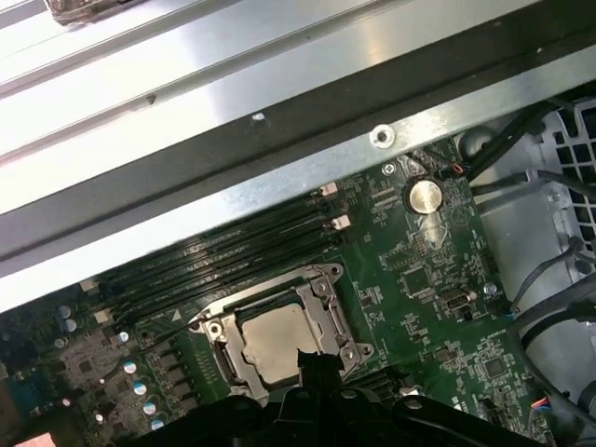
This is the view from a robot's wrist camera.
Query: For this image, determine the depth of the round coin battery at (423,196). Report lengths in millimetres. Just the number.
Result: 224
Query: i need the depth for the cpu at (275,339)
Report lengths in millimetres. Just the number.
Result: 227
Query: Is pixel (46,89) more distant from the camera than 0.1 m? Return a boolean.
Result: True
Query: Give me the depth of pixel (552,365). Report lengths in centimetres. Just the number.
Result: 25.7
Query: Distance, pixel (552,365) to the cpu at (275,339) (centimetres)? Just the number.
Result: 19.8
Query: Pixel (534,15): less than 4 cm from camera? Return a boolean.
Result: False
